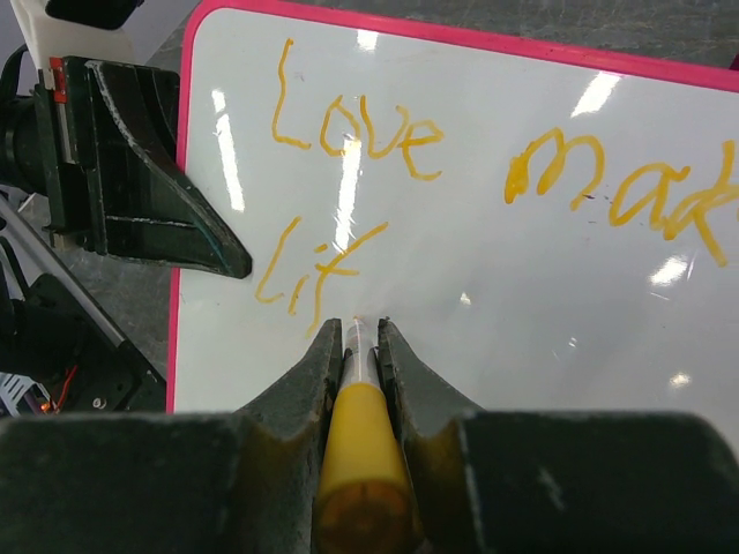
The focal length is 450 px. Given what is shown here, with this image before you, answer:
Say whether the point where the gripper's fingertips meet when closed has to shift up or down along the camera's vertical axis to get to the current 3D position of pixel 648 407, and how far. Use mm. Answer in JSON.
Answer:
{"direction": "down", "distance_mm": 32}

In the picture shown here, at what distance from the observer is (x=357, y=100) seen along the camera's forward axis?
0.628 ft

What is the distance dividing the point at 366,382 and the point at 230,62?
178 mm

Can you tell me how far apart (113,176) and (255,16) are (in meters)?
0.110

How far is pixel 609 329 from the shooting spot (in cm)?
17.1

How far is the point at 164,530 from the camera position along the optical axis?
30mm

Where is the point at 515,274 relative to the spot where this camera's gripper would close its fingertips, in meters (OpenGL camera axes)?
(0.062, 0.020, -0.032)

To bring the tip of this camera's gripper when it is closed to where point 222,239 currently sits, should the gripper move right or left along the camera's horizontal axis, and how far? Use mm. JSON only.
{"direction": "left", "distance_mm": 73}

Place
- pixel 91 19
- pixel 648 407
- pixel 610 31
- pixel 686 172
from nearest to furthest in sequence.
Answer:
pixel 686 172 < pixel 648 407 < pixel 91 19 < pixel 610 31

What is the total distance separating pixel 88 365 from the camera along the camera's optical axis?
410 mm

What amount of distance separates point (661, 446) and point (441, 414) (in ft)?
0.150

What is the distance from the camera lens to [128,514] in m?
0.030

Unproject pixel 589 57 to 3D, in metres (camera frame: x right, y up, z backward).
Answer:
(0.076, 0.075, -0.153)

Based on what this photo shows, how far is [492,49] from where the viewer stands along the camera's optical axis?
164 millimetres

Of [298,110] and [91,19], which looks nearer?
[298,110]

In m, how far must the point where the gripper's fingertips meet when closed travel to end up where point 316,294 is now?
0.079

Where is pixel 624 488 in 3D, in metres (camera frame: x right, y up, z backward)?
(0.018, -0.015, -0.031)

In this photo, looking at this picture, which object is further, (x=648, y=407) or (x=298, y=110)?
(x=298, y=110)

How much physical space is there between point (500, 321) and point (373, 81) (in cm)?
11.3

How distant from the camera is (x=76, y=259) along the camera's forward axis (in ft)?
1.595

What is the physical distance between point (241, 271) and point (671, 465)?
8.74 inches

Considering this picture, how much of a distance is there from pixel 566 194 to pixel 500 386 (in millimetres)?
84

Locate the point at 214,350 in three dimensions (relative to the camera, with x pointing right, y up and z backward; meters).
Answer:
(-0.090, -0.042, -0.264)

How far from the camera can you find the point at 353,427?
8.1 centimetres

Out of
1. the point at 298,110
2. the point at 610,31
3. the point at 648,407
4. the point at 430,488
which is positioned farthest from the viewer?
the point at 610,31

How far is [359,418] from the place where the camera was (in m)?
0.083

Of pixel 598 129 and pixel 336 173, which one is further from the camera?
pixel 336 173
